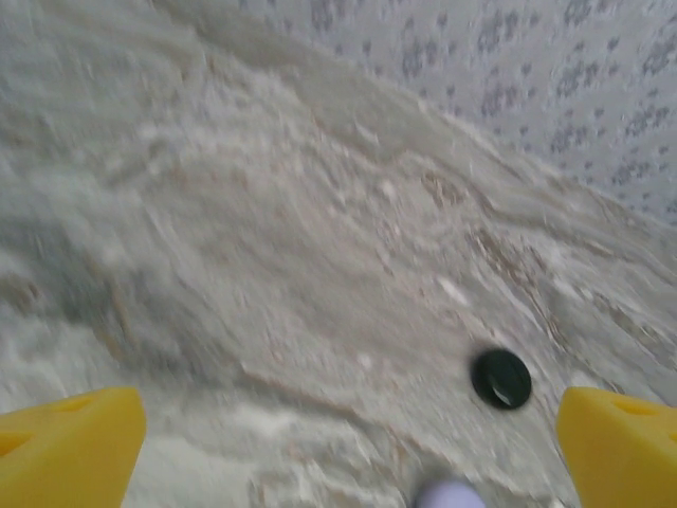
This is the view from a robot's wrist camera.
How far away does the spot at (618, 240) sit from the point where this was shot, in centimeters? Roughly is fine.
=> about 53 centimeters
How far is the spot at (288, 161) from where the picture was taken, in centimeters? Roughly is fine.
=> about 35 centimeters
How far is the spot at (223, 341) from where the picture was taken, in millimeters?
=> about 254 millimeters
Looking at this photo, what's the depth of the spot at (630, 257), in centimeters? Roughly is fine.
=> about 52 centimeters
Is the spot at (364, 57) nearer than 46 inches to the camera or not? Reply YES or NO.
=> YES
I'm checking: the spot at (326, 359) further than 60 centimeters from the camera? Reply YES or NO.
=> NO
